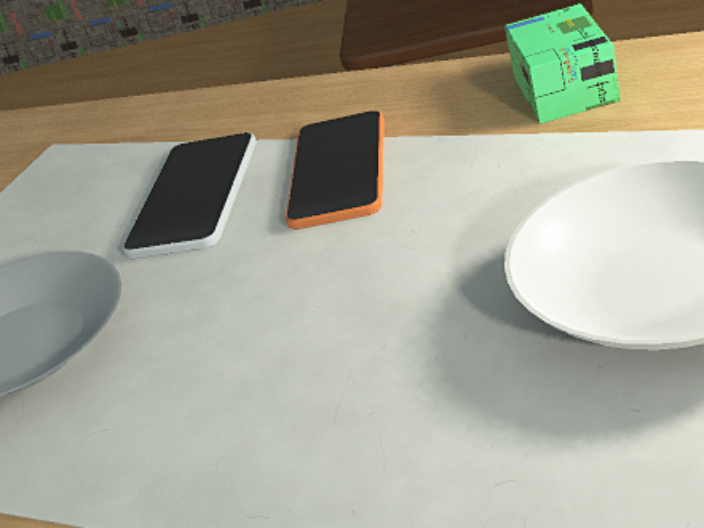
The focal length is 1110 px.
Looking through the camera, the plate @ (7, 329) is about 75 centimetres away.
When point (484, 476) and the phone @ (190, 197) are compared by distance to the camera, the closer is point (484, 476).
As for point (213, 165) and the bowl @ (666, 252), the farther away is point (213, 165).
Point (497, 59) is farther from the camera than point (50, 330) by 17 centimetres.
The straight-line distance between the bowl @ (666, 252) and the plate @ (7, 329) is 44 centimetres.
Going straight from the phone @ (190, 197) to point (484, 476) covers 38 centimetres.
